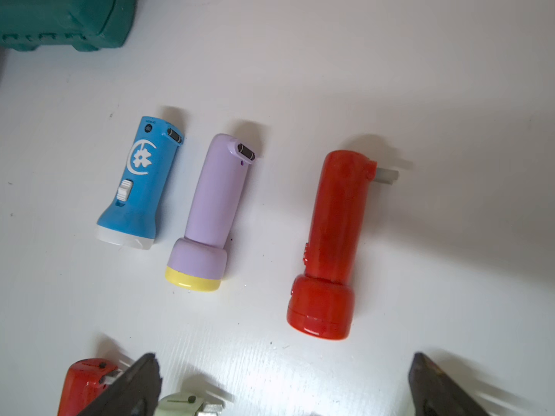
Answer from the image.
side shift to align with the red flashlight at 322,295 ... Right: 2.5 cm
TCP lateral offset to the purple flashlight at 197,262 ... Left: 7.0 cm
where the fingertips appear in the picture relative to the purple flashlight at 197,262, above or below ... Below
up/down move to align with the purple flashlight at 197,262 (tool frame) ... Down: 2.8 cm
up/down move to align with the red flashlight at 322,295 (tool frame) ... Down: 2.8 cm
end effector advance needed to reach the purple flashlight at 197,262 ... 10.8 cm
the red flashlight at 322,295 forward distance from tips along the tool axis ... 7.2 cm
